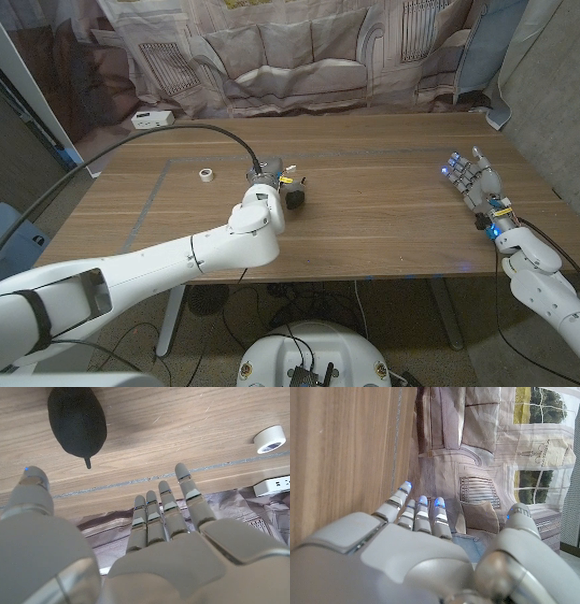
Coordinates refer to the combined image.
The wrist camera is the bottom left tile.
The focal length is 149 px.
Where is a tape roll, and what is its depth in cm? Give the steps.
Pixel: (269, 439)
Edges: (265, 428), (272, 449)
Size in the image = √((272 − 265)² + (449 − 428)²) = 22 px
Physical size ≈ 3.9 cm
Depth = focal length × physical size / size in the image = 149 × 3.9 / 22 = 26.4 cm
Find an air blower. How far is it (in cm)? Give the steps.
Pixel: (77, 423)
Edges: (52, 430), (106, 423)
Size in the image = √((106 − 52)² + (430 − 423)²) = 54 px
Physical size ≈ 4.9 cm
Depth = focal length × physical size / size in the image = 149 × 4.9 / 54 = 13.5 cm
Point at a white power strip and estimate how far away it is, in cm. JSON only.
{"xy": [277, 484], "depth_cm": 55.0}
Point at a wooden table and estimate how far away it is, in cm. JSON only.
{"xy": [202, 426], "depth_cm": 22.4}
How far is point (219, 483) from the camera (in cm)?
50.5
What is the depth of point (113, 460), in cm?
27.0
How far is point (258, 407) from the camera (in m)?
0.20
